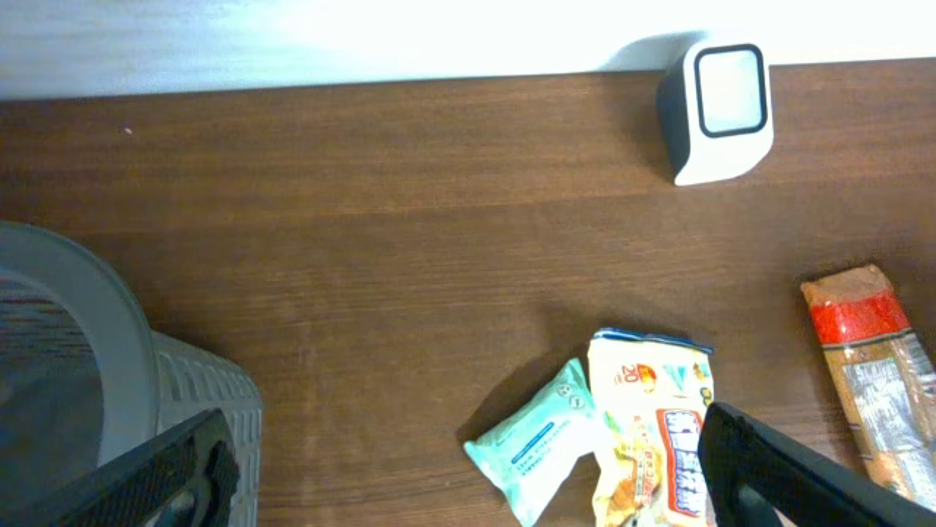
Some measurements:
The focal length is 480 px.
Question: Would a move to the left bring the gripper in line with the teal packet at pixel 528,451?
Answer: no

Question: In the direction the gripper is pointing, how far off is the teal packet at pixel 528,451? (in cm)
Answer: 22.8

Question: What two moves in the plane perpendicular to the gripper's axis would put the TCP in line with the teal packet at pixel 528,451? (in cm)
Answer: right: 5.1, down: 25.5

